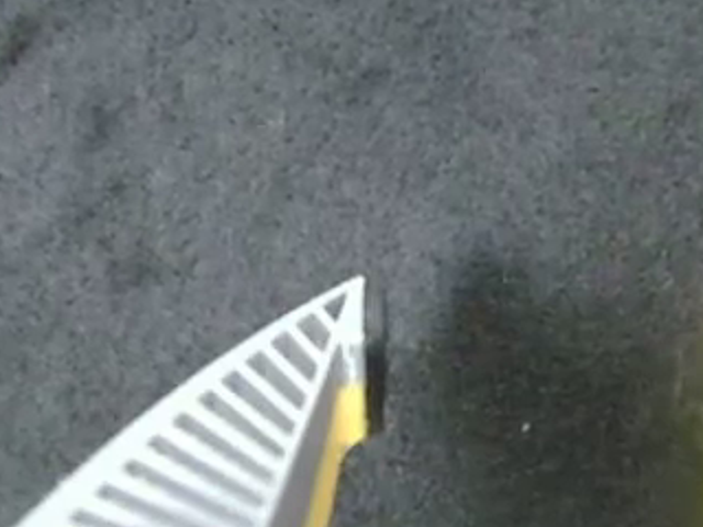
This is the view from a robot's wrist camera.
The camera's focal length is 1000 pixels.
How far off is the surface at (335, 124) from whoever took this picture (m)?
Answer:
0.142 meters
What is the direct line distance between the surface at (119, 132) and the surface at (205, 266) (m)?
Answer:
0.023 meters
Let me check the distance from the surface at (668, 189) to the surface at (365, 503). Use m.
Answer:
0.063 meters
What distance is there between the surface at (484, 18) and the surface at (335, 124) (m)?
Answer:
0.026 meters
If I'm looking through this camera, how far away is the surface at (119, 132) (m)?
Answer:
0.149 meters
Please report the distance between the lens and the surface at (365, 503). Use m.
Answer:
0.150 meters
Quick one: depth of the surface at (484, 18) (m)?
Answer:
0.136 meters
